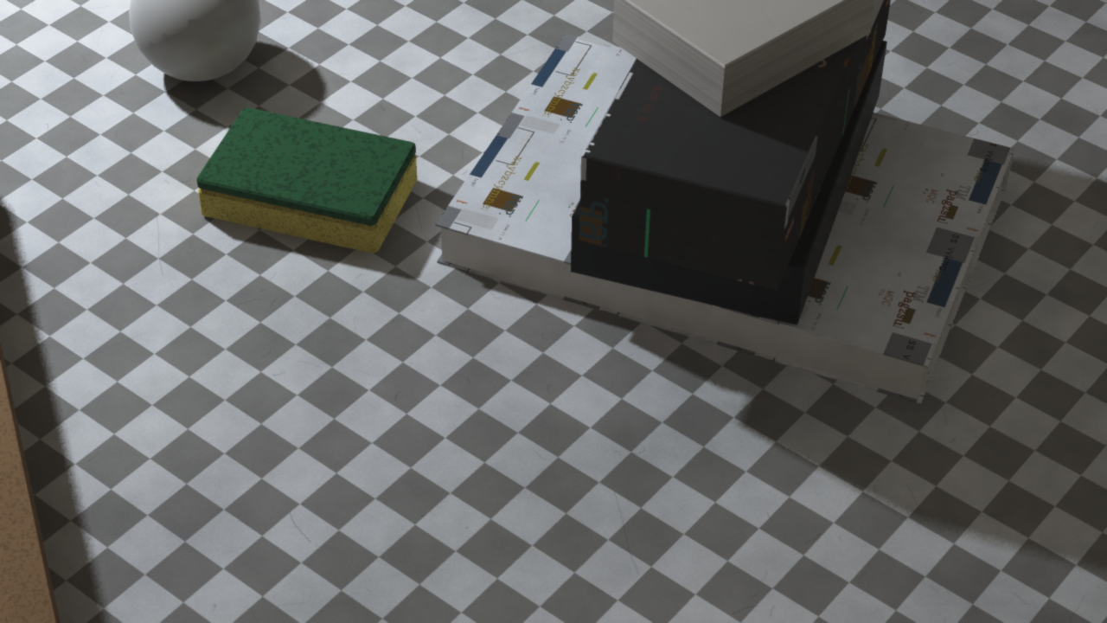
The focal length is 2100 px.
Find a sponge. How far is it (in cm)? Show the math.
Location: (308, 179)
Edges: (211, 157), (405, 200)
Size in pixels = √((405 - 211)² + (200 - 157)²) = 199 px
True size ≈ 9.6 cm
Depth = focal length · true size / size in pixels = 2100 · 9.6 / 199 = 101.3 cm
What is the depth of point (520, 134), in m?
1.027
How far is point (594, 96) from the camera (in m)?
1.049
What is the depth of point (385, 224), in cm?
100.1
